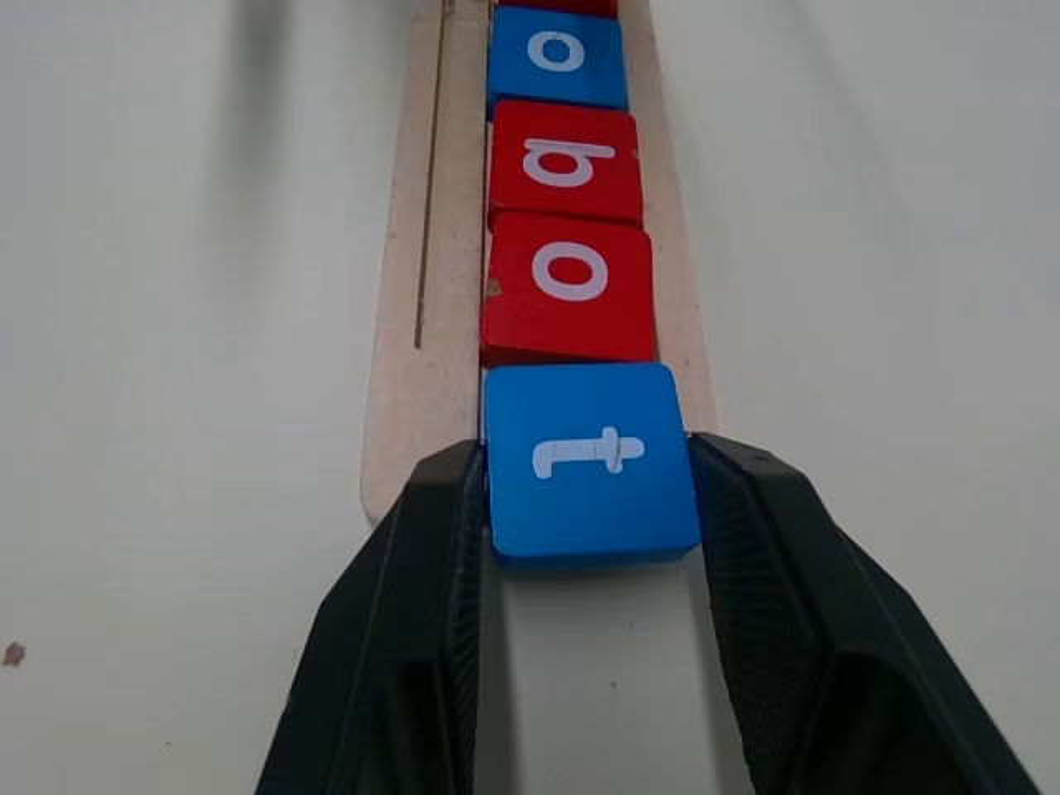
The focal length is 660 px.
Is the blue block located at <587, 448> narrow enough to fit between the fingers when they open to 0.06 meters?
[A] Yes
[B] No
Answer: A
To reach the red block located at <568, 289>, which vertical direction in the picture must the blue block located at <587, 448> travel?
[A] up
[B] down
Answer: A
